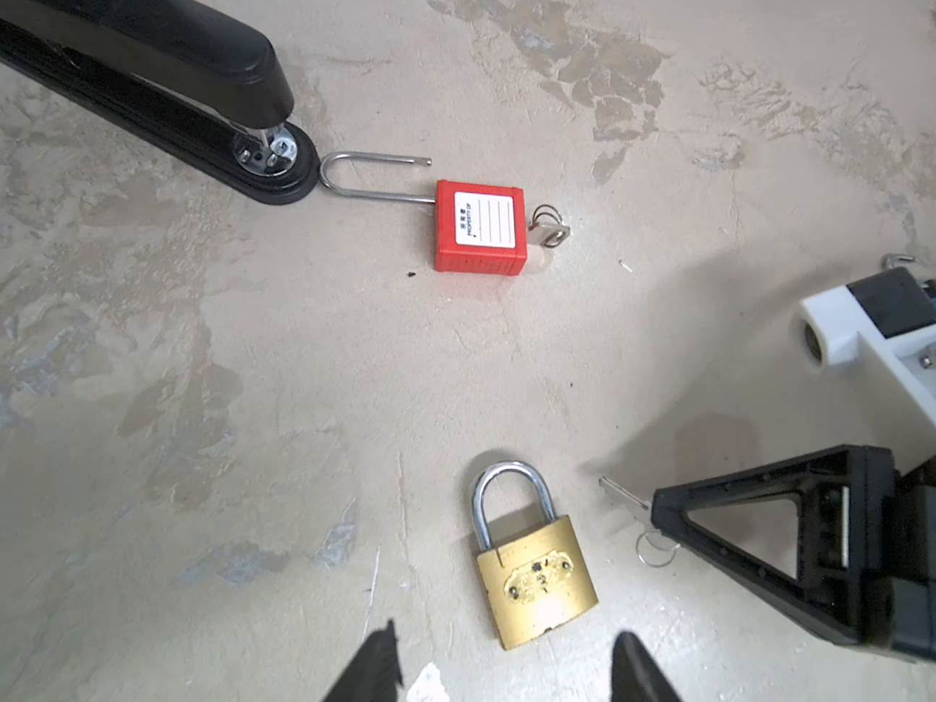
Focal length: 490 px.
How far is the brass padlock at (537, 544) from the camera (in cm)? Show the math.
Actual span ≈ 4.6 cm
Opposite edges: (477, 565), (574, 532)
Span in pixels = sqrt((574 - 477)^2 + (565 - 532)^2) = 102 px
Depth = focal length * actual span / span in pixels = 490 * 4.6 / 102 = 22.1 cm
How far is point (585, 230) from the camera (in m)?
0.28
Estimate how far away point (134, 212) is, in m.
0.22
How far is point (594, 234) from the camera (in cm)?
28.4
